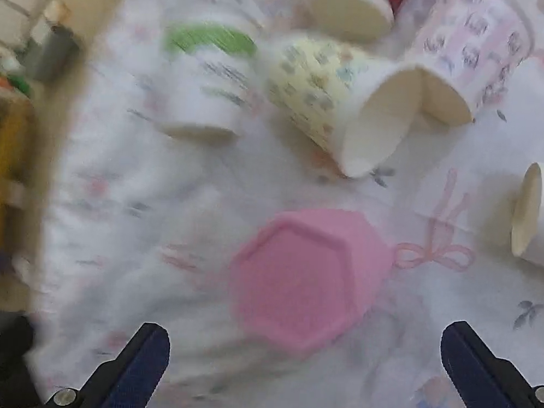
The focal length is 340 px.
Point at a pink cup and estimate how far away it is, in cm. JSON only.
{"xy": [313, 270], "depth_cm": 11.8}
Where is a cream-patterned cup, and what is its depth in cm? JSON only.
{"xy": [356, 102], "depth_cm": 14.5}
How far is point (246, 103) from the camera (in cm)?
21.8
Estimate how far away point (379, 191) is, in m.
0.204
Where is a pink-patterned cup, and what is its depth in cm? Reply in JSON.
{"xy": [474, 36], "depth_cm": 13.6}
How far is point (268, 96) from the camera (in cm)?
19.0
